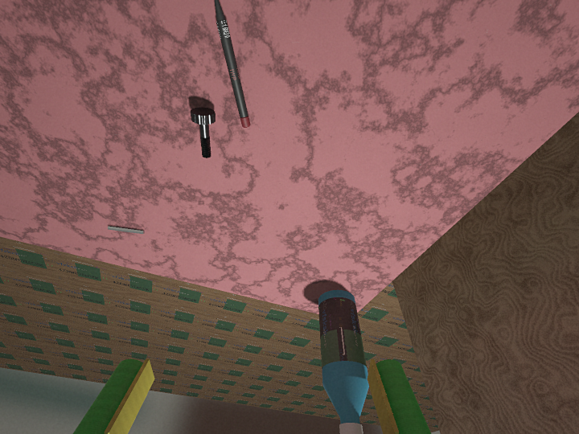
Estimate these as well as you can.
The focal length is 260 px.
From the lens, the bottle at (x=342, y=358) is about 0.382 m away.
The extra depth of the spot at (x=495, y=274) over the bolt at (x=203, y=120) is 0.196 m.
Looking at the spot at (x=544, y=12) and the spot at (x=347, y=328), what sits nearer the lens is the spot at (x=544, y=12).
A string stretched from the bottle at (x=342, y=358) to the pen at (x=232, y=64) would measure 0.397 m.
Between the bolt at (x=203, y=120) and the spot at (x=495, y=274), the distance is 0.522 m.
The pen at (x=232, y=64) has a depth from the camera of 0.236 m.
